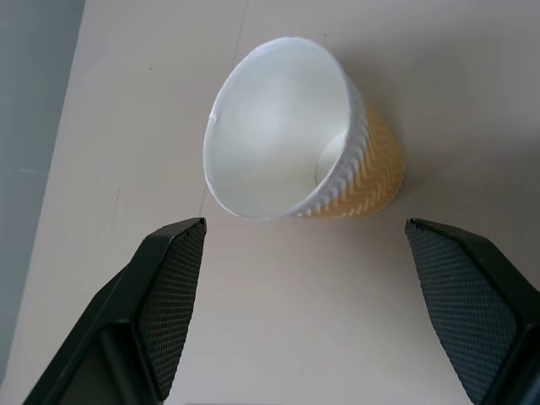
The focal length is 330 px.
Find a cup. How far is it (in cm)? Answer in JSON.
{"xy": [297, 147], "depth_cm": 19.0}
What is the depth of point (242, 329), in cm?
24.4
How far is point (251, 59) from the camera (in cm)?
14.7
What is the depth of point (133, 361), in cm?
6.2
